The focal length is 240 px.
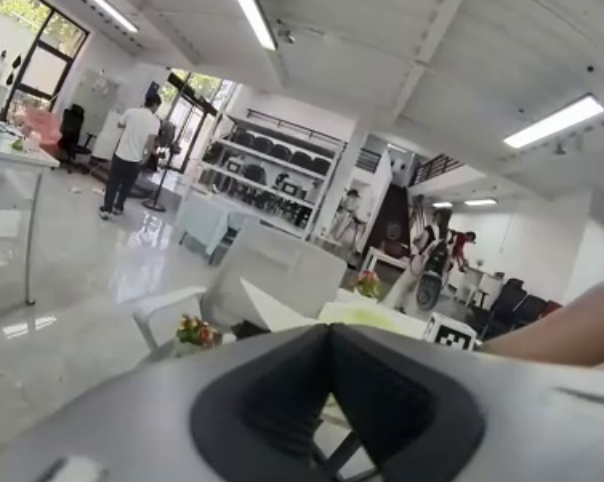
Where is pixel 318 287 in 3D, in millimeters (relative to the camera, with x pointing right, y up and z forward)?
(60, -180, 926)

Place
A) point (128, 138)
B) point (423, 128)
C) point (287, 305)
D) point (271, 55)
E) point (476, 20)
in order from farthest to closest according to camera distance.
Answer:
1. point (423, 128)
2. point (271, 55)
3. point (128, 138)
4. point (476, 20)
5. point (287, 305)

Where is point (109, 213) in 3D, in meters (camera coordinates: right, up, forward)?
(-2.541, 0.288, 2.743)

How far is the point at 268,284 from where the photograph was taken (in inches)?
37.08

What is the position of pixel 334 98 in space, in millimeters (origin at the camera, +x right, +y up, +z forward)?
(510, 2364, 3538)

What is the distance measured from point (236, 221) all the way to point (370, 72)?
254.3 centimetres

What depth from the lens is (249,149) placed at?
11.121 ft

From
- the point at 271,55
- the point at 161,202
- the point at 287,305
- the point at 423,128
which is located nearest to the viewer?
the point at 287,305

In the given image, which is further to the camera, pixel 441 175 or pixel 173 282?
pixel 441 175

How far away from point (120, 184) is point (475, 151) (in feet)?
17.339

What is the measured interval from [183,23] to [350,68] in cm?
271.4

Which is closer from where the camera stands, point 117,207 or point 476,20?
point 476,20

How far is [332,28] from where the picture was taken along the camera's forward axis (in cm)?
200.0

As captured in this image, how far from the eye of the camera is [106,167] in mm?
4088

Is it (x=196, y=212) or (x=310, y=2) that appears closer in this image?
(x=310, y=2)

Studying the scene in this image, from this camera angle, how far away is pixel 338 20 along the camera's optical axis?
1.844 m

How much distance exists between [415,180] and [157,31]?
19.056 feet

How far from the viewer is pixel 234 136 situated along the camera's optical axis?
3.504m

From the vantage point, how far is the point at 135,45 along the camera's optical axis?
3.410 m

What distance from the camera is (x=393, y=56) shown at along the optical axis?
209.6 cm

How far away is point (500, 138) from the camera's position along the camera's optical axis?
2564mm

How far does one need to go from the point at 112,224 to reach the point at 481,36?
14.314 feet

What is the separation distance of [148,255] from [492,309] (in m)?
4.755
